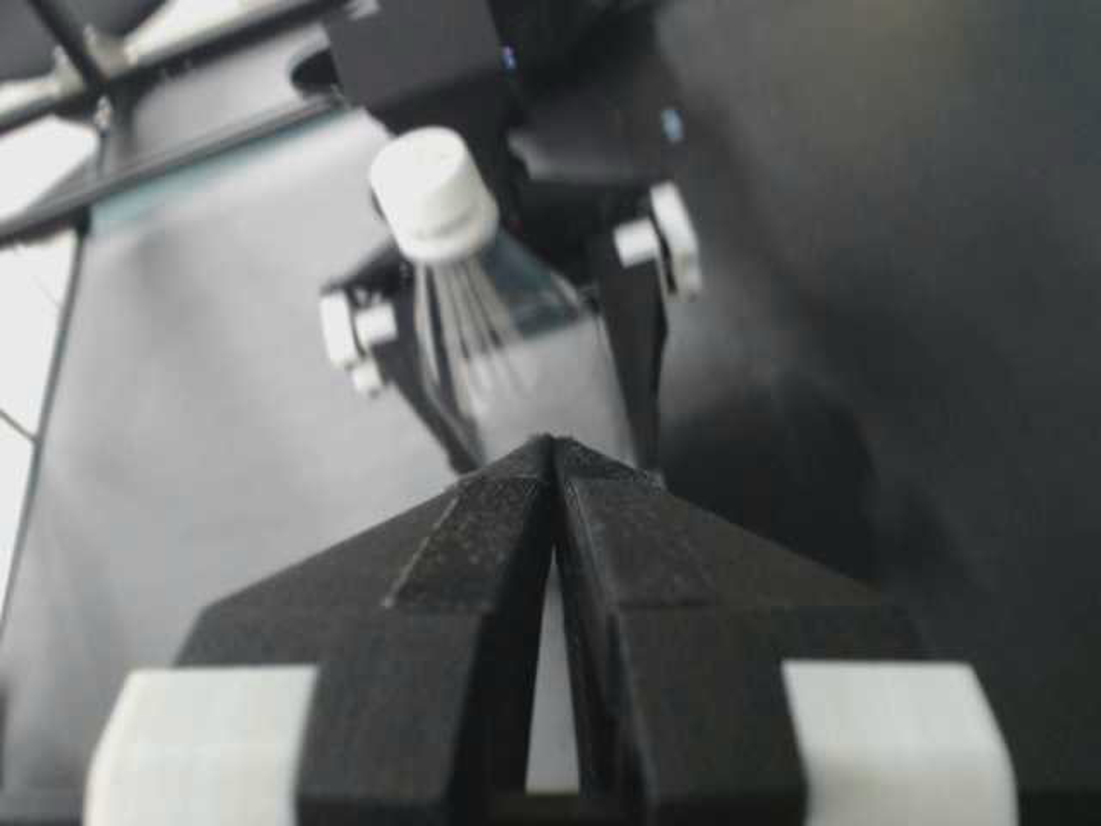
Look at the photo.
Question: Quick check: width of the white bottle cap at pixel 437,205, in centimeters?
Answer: about 3.1 centimeters

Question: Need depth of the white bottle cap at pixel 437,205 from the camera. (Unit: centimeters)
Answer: about 33.1 centimeters

